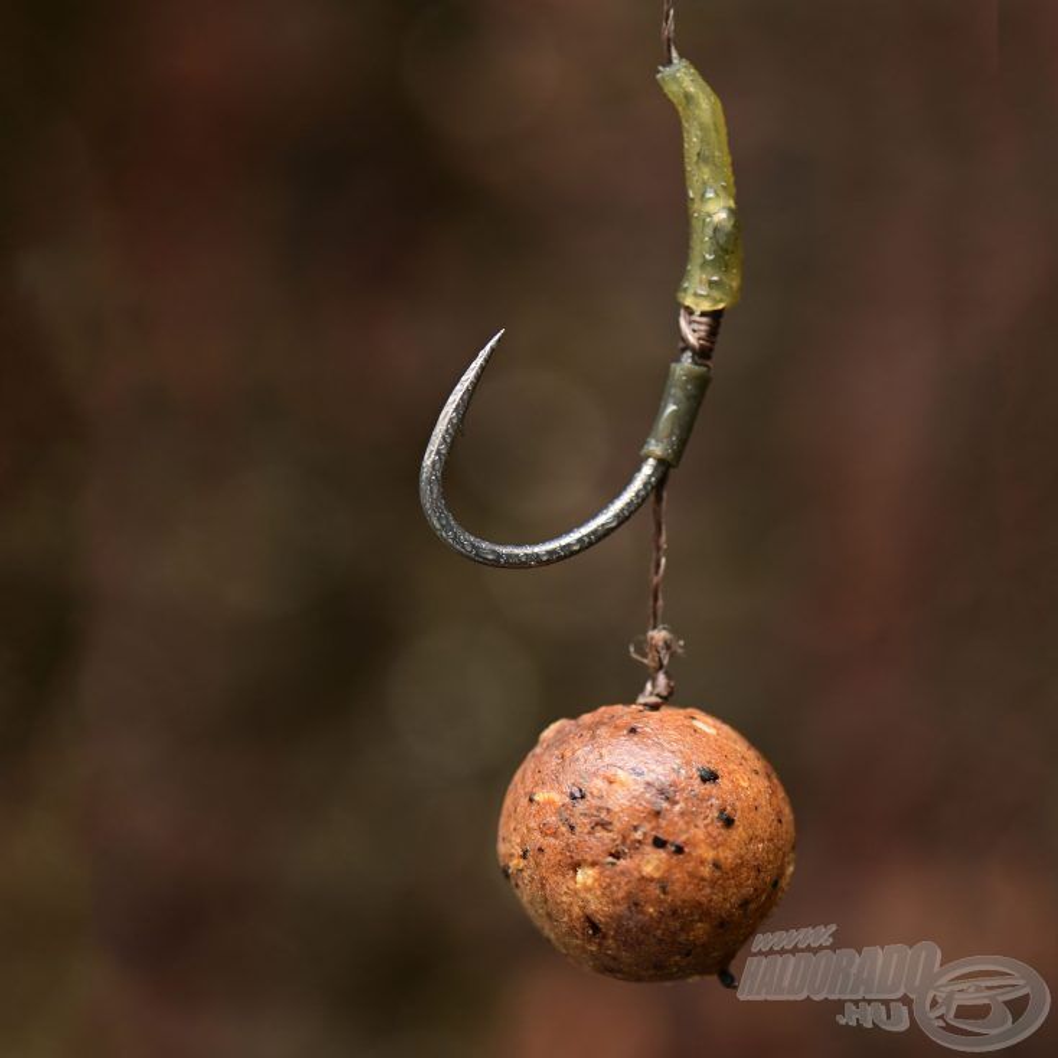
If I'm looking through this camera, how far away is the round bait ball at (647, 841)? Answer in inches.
4.5
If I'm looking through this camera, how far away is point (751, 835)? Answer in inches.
4.5
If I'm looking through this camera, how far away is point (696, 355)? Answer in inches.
4.9
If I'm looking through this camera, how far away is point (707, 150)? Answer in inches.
4.8
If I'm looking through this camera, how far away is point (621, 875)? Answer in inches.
4.5
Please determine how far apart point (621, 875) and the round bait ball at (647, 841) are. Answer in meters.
0.002
